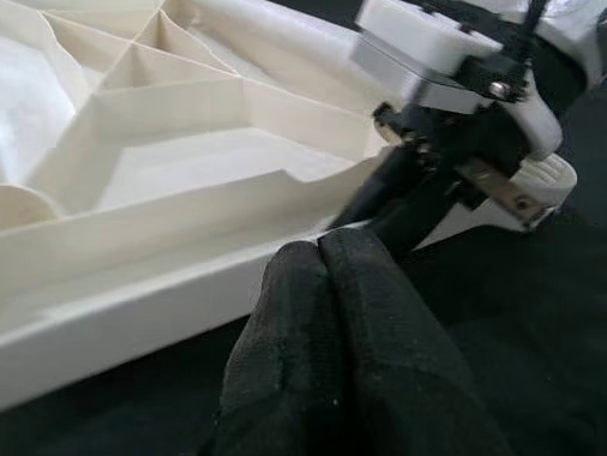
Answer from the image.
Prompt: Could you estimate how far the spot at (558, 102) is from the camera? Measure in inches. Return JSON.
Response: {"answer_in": 8.3}

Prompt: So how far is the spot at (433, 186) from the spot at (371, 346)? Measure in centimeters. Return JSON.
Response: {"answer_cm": 17.4}

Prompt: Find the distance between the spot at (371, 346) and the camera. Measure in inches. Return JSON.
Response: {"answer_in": 2.5}

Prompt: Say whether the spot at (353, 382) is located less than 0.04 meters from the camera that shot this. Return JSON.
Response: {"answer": false}

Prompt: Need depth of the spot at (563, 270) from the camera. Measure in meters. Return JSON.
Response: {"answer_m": 0.291}

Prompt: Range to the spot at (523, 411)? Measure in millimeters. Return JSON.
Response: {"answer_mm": 219}

